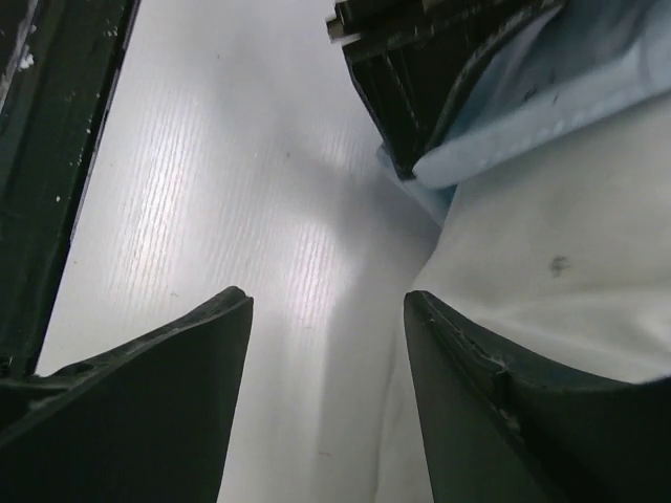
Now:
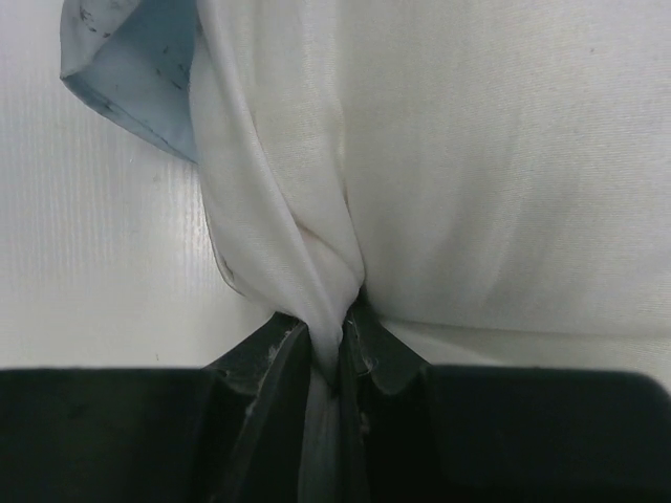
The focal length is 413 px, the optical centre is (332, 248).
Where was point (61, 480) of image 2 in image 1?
on the gripper
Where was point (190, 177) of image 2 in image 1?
[281, 162]
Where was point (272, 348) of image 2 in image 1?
on the gripper
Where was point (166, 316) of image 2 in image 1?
[240, 259]
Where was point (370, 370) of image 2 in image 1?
on the gripper
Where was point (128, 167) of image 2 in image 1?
[236, 144]
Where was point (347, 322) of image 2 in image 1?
on the gripper
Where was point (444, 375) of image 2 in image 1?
on the gripper
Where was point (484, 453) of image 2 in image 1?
on the gripper
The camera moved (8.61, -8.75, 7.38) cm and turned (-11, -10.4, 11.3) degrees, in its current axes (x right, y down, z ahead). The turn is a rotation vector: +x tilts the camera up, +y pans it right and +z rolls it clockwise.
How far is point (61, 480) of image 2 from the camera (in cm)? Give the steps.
Match in image 1: it moves with the camera, so can't triangulate
Depth ≈ 2.9 cm
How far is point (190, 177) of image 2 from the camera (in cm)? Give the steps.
Match in image 1: (281, 162)
Lens distortion: small
Without the rotation = (281, 162) rotated by (11, 10.4, -11.3) degrees = (330, 81)
Shift in x = 330 - 190 = 140 px
Pixels from centre = 330 - 332 = -2 px
Depth = (focal length · move right - pixels from centre · move ahead) / shift = (413 · 8.61 - (-2) · 7.38) / 140 = (3555.93 - (-14.76)) / 140 = 3570.69 / 140 = 25.5 cm
